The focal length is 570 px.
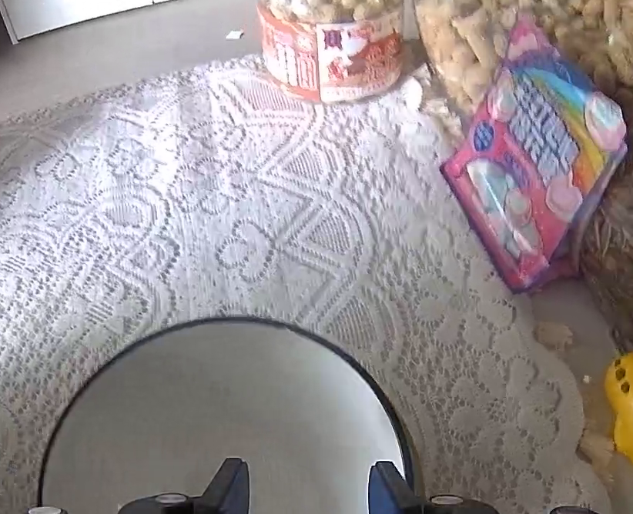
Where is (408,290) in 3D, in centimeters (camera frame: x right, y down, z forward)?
(5.7, 2.0, 35.0)

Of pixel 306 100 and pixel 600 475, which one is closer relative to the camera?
pixel 600 475

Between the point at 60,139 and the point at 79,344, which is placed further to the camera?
the point at 60,139

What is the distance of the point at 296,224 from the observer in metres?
0.387

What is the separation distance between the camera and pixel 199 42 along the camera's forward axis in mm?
1381

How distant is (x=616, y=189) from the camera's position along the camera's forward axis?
0.906 feet

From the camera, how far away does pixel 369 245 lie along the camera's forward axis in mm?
375

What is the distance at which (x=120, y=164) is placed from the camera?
44.2 centimetres

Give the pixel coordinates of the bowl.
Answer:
(181, 428)

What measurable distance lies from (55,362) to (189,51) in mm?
1195

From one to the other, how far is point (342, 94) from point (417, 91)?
0.217 feet

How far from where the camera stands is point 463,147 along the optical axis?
403 mm

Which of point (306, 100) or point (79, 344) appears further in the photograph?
point (306, 100)

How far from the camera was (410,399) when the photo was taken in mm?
303

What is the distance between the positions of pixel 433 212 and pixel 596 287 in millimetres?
122

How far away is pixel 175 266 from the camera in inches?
14.56

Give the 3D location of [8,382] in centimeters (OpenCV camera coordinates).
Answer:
(-19.4, 7.3, 31.7)

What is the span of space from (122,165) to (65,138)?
0.275 ft
